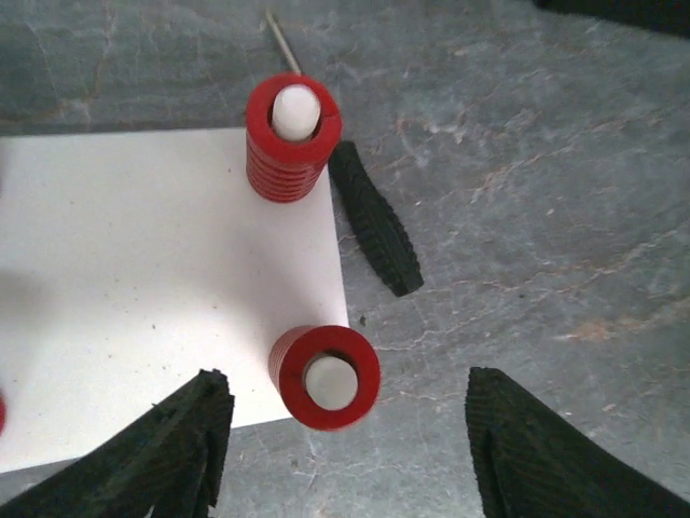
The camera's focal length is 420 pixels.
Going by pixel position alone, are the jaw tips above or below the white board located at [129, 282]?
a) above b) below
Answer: b)
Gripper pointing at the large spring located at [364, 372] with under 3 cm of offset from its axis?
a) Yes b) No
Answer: a)
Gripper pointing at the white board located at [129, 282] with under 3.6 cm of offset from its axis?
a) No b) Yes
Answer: a)
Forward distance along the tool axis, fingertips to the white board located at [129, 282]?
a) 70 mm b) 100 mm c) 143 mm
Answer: a)
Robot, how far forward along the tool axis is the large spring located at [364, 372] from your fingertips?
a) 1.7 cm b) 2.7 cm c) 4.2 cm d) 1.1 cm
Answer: b)
